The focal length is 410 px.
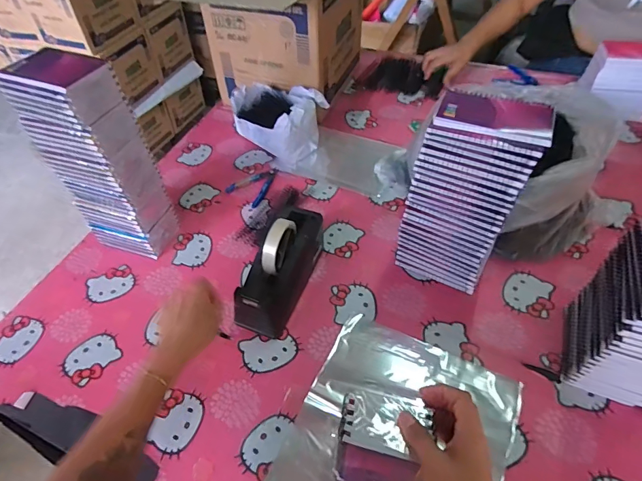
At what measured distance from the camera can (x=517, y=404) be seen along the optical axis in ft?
1.874

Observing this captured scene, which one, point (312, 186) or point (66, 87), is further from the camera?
point (312, 186)

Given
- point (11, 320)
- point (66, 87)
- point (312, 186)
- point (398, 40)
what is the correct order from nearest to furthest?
point (66, 87) < point (11, 320) < point (312, 186) < point (398, 40)

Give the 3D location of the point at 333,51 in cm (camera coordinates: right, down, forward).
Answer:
(2.8, -45.0, 98.4)

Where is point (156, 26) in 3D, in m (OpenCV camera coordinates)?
(-0.870, -1.126, 2.108)

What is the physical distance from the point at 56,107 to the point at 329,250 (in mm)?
480

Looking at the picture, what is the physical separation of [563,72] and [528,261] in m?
0.695

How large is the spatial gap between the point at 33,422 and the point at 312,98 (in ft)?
2.592

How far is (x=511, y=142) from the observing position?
507 mm

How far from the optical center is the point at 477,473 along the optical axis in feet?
1.243

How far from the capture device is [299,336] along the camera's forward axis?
64.7 cm

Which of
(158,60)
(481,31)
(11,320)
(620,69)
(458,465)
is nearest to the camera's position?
(458,465)

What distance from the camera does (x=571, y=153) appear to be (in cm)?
72.4

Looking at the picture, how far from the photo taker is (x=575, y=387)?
591 millimetres

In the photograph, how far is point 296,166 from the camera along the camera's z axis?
941 mm

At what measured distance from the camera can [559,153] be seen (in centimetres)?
73.6

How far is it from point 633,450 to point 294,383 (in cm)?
43.7

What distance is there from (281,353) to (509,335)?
0.349 m

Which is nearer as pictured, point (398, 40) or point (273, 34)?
point (273, 34)

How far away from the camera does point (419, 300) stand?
0.691 meters

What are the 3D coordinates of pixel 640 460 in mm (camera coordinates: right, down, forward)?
(394, 273, 536)

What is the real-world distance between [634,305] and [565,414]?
196 mm

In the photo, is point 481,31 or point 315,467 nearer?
point 315,467
